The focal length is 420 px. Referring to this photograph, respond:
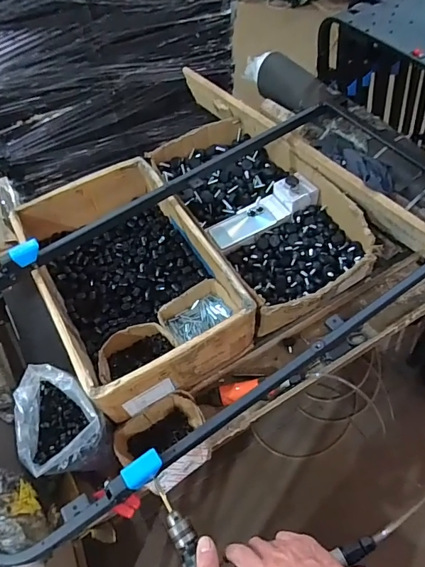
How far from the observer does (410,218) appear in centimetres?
87.8

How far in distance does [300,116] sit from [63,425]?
35.20 inches

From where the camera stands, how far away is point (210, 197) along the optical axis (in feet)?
3.58

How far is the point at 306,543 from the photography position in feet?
1.68

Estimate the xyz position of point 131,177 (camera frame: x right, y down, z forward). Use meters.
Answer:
(-0.205, -0.269, 1.056)

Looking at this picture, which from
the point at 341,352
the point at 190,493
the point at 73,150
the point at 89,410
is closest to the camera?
the point at 89,410

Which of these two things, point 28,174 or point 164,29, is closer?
point 164,29

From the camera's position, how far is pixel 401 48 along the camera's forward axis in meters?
0.87

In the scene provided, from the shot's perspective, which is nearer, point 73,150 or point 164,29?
point 164,29

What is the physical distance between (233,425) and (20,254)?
1.785 feet

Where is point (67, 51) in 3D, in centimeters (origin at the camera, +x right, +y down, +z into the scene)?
(-49.0, -78.2, 140.3)

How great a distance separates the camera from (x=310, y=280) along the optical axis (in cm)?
94.7

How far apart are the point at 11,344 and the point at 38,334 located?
2.93 inches

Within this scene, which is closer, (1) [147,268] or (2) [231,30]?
(1) [147,268]

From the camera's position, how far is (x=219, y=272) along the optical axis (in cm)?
87.4

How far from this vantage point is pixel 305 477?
1.40 meters

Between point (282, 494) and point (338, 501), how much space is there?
180 millimetres

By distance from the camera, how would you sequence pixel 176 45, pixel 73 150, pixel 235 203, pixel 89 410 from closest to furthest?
pixel 89 410 < pixel 235 203 < pixel 176 45 < pixel 73 150

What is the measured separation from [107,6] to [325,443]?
161.8 centimetres

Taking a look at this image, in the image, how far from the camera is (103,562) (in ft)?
4.10

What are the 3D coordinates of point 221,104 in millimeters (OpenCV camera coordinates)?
(25, -512, 1192)

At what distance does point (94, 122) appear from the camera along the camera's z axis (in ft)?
5.32

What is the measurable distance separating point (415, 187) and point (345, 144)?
0.667ft
